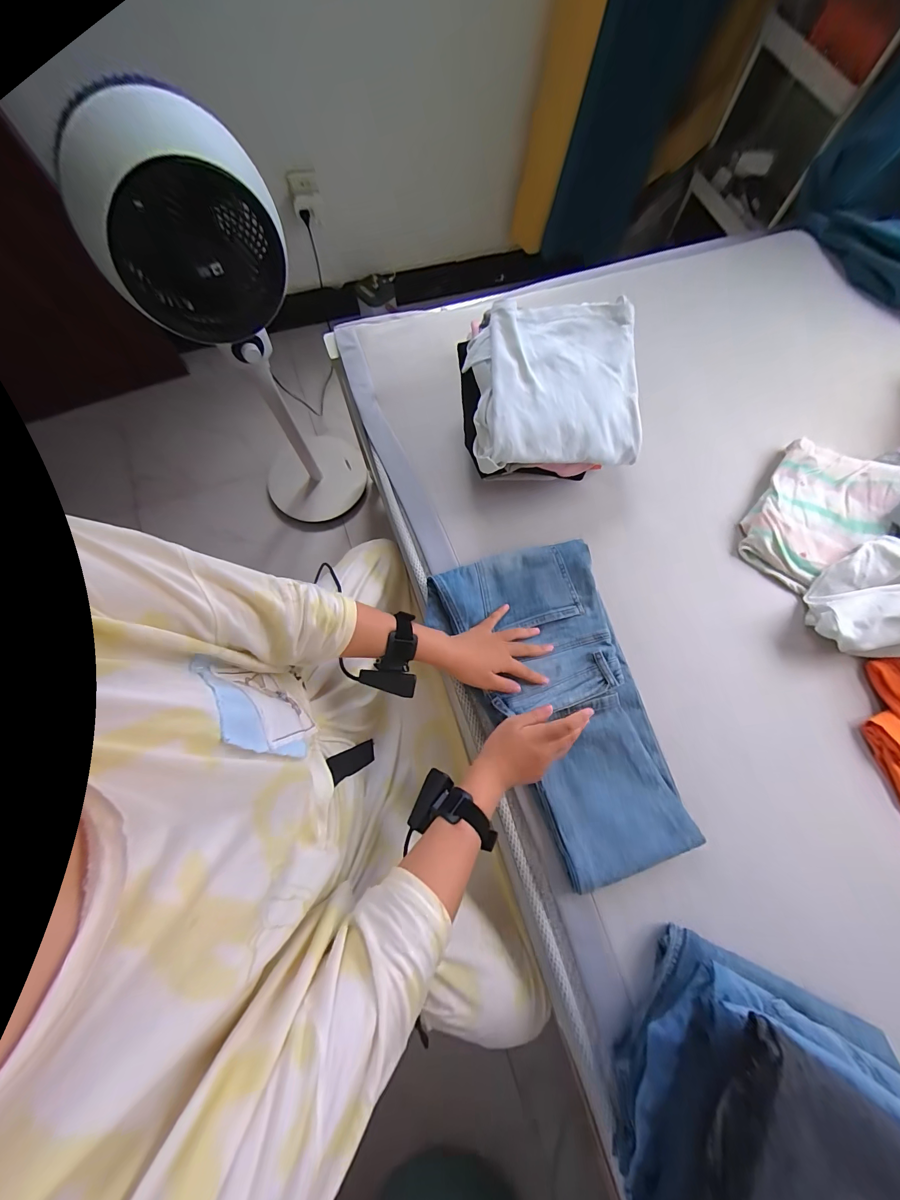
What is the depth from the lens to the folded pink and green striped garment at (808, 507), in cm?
63.2
